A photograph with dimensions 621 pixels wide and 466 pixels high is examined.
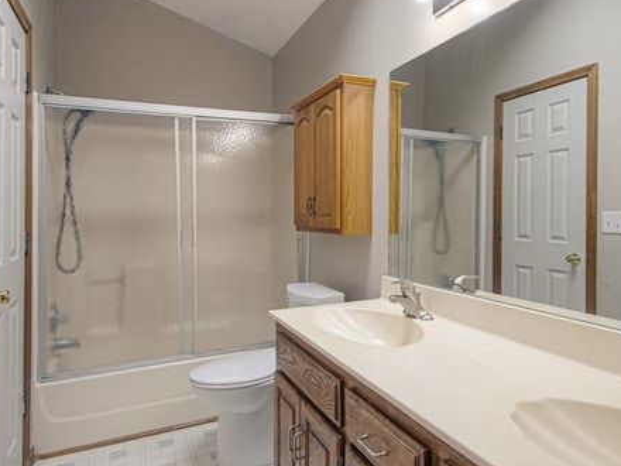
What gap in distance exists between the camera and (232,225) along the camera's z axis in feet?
9.25

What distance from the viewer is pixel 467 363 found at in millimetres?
976

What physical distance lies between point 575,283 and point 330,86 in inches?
55.1

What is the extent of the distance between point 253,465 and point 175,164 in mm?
1755

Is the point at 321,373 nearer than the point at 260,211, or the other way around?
the point at 321,373

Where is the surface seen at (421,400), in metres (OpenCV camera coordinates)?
(0.21, 0.32, 0.77)

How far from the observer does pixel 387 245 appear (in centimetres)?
192

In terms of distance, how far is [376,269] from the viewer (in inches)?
78.9

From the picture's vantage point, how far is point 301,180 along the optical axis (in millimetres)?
2353

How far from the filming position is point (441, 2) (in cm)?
158

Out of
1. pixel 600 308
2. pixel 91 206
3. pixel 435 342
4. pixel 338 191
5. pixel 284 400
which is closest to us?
pixel 600 308

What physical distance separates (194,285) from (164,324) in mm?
306

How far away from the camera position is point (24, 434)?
1906 mm

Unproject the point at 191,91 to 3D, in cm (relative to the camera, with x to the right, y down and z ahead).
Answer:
(-91, -108, 332)

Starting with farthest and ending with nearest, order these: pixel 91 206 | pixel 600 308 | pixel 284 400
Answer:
pixel 91 206, pixel 284 400, pixel 600 308

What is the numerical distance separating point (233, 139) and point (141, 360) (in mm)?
1471

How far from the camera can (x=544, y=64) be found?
3.84 ft

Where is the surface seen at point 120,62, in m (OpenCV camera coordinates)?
(-1.35, -1.21, 3.13)

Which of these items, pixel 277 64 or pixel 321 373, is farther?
pixel 277 64

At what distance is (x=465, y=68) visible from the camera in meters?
1.47

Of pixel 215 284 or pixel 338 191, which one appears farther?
pixel 215 284

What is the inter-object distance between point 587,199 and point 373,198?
105 cm

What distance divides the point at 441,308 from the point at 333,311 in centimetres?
40
